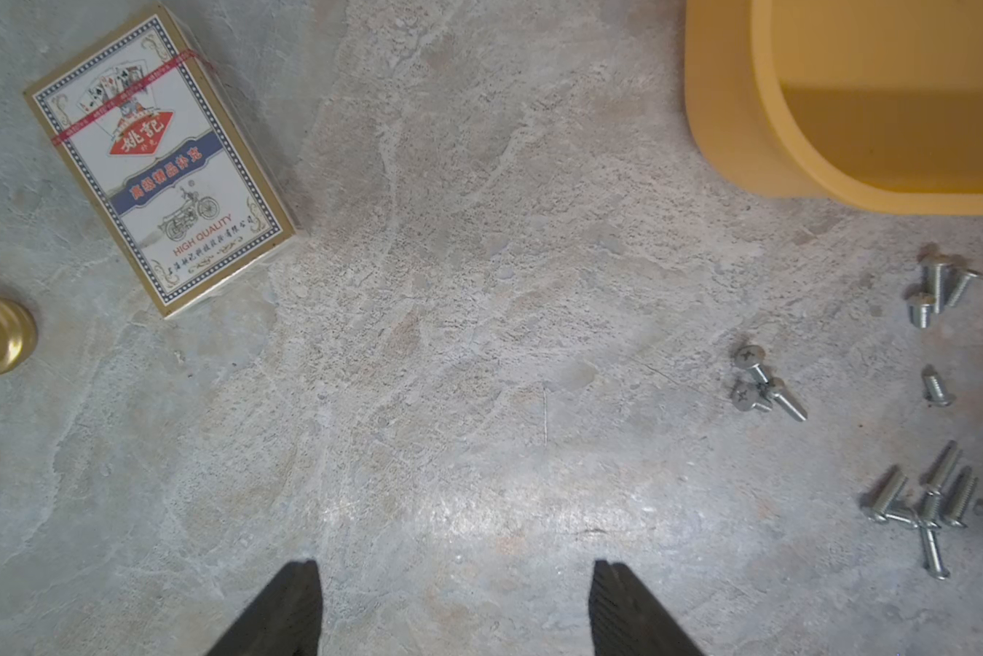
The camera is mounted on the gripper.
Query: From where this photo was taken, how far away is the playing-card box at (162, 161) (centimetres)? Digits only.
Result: 17.2
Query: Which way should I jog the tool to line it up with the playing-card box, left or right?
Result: left
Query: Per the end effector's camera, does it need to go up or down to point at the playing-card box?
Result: up
